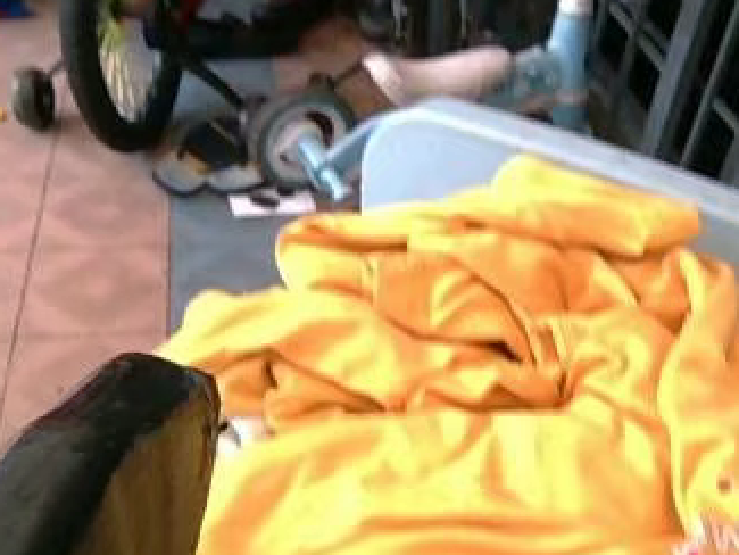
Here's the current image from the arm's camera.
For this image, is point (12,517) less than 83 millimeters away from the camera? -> yes
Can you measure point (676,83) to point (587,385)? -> 947 millimeters
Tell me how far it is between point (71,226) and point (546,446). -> 1236 millimeters
